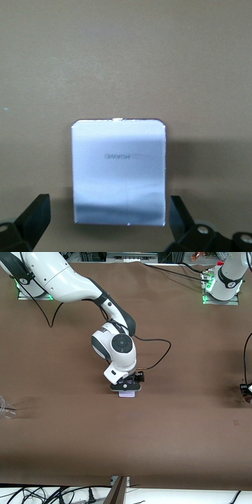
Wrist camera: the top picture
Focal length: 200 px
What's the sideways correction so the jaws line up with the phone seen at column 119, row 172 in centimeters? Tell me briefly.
That's 0.6 cm to the right.
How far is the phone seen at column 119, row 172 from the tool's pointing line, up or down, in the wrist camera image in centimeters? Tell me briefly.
Nudge it 2.4 cm up.
